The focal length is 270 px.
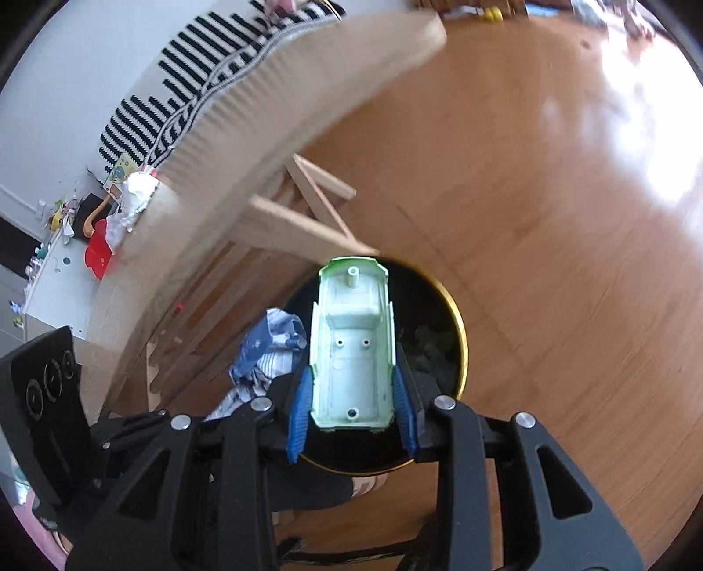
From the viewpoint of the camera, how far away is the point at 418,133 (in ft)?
2.56

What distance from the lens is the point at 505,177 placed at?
0.59 meters

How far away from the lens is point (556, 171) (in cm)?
51.8

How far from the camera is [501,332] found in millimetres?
499

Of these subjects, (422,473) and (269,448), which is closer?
(269,448)

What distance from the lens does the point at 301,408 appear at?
8.0 centimetres

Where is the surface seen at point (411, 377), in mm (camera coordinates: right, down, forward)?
(20, 30, 88)

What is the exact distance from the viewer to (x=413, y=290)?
0.28m

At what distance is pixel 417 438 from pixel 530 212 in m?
0.67

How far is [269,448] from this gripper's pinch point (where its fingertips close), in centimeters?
7.2

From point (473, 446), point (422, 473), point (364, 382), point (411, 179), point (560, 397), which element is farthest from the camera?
point (411, 179)

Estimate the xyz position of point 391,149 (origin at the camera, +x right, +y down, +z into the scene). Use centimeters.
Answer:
(12.8, -46.3, 81.0)

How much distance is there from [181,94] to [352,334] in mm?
1739

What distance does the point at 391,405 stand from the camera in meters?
0.09

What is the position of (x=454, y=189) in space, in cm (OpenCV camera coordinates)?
(27.2, -26.9, 66.0)

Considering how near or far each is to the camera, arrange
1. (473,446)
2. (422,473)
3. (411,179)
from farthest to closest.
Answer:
(411,179) → (422,473) → (473,446)

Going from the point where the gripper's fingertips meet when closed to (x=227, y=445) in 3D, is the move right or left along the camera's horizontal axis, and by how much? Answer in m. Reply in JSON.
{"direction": "left", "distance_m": 0.034}

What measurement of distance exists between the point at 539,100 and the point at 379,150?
636 mm

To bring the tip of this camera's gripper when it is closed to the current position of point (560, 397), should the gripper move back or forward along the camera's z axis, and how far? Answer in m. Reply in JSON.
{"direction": "forward", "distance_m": 0.255}

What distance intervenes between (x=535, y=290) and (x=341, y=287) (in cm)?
53.6

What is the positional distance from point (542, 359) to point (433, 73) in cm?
116.0

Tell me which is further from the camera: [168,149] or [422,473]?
[168,149]

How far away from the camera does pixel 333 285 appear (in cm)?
12.6

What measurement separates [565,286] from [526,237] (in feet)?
0.49

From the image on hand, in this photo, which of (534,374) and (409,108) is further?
(409,108)

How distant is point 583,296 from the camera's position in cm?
41.9

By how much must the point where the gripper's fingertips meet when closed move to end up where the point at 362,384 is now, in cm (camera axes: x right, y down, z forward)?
(0.2, 0.1, -2.9)
